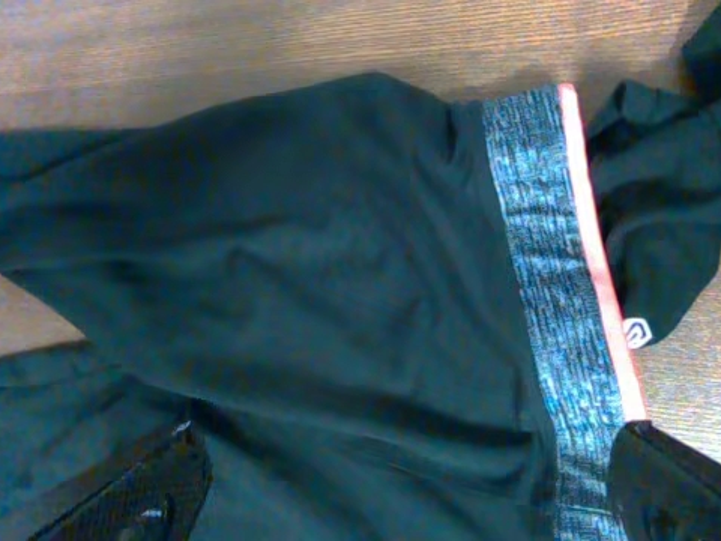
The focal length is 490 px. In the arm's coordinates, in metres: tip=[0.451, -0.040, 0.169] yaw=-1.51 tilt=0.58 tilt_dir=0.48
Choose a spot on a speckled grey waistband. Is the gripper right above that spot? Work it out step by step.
Speckled grey waistband: at (521, 117)
Spot straight below the gripper: (488, 367)
Offset right in the picture ≈ 0.019 m
Offset up in the picture ≈ 0.120 m
Picture right, in the arm's axes = (cos(yaw), sin(yaw)) = (cos(-1.51), sin(-1.51)) = (0.061, -0.998)
Picture up, in the arm's axes = (-sin(yaw), cos(yaw)) = (0.998, 0.061)
Move = offset right × picture right + offset up × picture up = 0.019 × (0.061, -0.998) + 0.120 × (0.998, 0.061) = (0.121, -0.012) m
Target = tip + move = (0.451, -0.040) + (0.121, -0.012) = (0.572, -0.052) m
Distance to move = √(0.121² + (-0.012)²) = 0.122 m
Lined up (within 0.02 m)? 0.122 ≥ 0.02, so no
